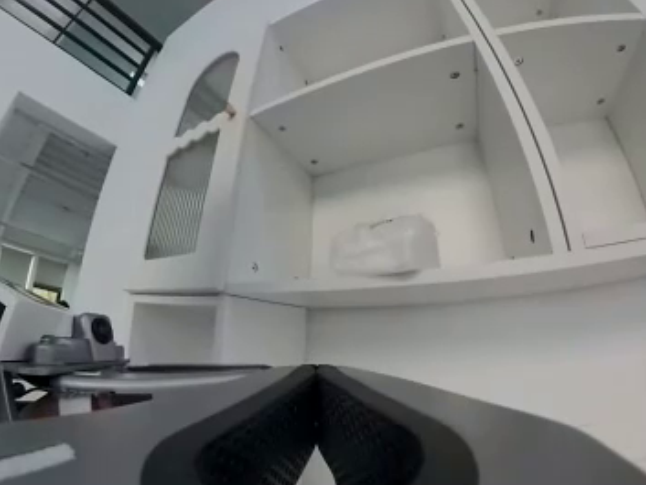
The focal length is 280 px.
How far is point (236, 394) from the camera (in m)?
0.084
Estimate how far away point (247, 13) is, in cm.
140.0
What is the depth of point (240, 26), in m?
1.356
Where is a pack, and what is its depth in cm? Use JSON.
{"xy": [385, 244], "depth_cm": 27.1}
